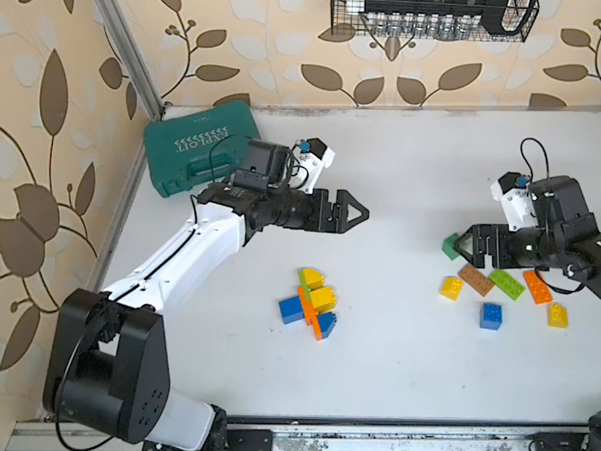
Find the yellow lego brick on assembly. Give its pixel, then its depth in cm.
(324, 299), 89.6 cm
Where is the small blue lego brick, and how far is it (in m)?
(292, 309), 0.882 m
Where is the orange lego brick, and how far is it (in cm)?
(312, 315), 87.4 cm
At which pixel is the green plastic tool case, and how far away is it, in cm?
(187, 153), 108.9 cm
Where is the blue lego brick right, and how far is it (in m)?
(491, 313), 0.866 m
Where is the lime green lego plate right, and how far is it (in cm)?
(504, 281), 93.4 cm
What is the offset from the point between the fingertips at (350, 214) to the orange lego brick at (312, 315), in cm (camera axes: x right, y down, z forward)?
-6.8, 18.2, 3.6
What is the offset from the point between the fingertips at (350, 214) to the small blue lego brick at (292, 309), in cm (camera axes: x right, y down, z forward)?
-10.5, 17.5, 4.3
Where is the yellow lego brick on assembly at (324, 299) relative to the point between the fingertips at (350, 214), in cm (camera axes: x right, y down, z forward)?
-4.9, 16.0, 5.7
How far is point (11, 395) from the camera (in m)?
0.77
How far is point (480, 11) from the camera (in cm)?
86.0
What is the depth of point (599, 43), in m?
1.12
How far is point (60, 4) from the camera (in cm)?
90.4
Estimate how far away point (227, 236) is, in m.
0.58
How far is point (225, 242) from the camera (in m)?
0.58
